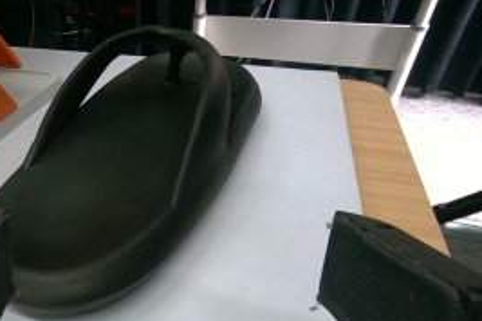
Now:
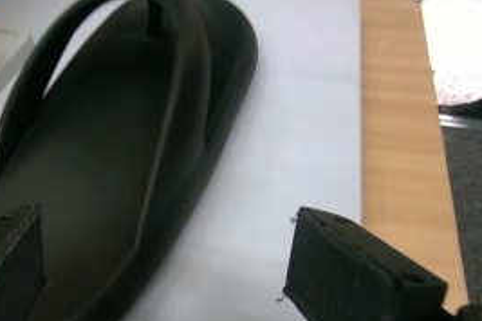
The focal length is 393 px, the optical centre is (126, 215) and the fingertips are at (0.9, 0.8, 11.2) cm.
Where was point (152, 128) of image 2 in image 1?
[177, 136]
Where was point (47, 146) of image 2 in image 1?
[84, 140]
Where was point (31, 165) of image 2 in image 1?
[70, 150]
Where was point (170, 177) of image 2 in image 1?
[200, 161]
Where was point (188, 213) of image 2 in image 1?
[210, 201]
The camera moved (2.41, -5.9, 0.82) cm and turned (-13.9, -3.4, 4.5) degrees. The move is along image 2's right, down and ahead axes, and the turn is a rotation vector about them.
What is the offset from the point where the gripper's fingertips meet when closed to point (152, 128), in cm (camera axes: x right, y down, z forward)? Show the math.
Same point in image 1: (177, 136)
Lens distortion: small
Without the rotation = (177, 136) rotated by (13.9, 3.4, -4.5) degrees = (195, 23)
Parallax in y = 23 - 128 = -105 px
Pixels from centre = 23 - 215 = -192 px
Depth = (focal length * move down - pixels from centre * move ahead) / parallax = (393 * (-5.9) - (-192) * 0.82) / (-105) = (-2318.7 - (-157.44)) / (-105) = -2161.26 / (-105) = 20.6 cm
Right of the camera = (x - centre x) * depth / focal length = (152 - 126) * 20.6 / 393 = 1.4 cm
Down from the camera = (y - centre y) * depth / focal length = (128 - 215) * 20.6 / 393 = -4.6 cm
From the fingertips = (right, down, depth) - fingertips = (1.4, -4.6, 20.6) - (0.9, 0.8, 11.2) = (0.5, -5.4, 9.4) cm
Between the fingers? no
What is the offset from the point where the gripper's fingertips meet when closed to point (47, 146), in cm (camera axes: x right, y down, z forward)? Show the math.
Same point in image 1: (84, 140)
Lens distortion: small
Without the rotation = (84, 140) rotated by (13.9, 3.4, -4.5) degrees = (95, 38)
Parallax in y = 38 - 146 = -108 px
Pixels from centre = 38 - 215 = -177 px
Depth = (focal length * move down - pixels from centre * move ahead) / parallax = (393 * (-5.9) - (-177) * 0.82) / (-108) = (-2318.7 - (-145.14)) / (-108) = -2173.56 / (-108) = 20.1 cm
Right of the camera = (x - centre x) * depth / focal length = (47 - 126) * 20.1 / 393 = -4.0 cm
Down from the camera = (y - centre y) * depth / focal length = (146 - 215) * 20.1 / 393 = -3.5 cm
From the fingertips = (right, down, depth) - fingertips = (-4.0, -3.5, 20.1) - (0.9, 0.8, 11.2) = (-4.9, -4.3, 8.9) cm
Between the fingers? no
